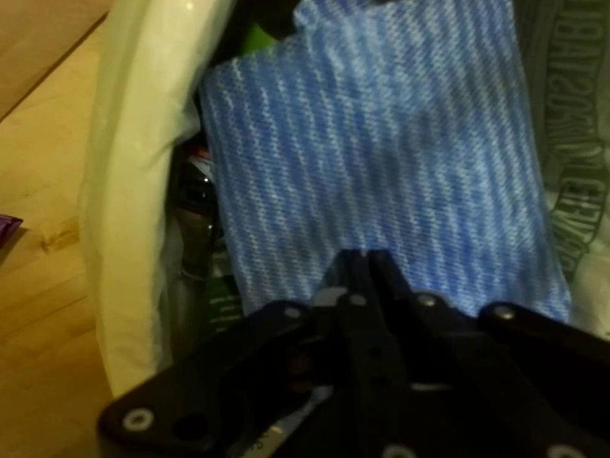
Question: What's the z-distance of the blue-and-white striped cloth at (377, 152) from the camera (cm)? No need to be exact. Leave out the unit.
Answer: 16

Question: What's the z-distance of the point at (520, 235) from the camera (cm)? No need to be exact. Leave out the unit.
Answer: 17

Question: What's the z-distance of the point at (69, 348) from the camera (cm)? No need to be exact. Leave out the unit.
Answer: 35

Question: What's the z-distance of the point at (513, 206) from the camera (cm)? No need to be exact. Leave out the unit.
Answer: 17

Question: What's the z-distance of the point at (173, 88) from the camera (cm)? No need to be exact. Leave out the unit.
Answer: 11

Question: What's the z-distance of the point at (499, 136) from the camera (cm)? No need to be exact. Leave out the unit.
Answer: 16

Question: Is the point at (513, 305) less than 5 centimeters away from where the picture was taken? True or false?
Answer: False

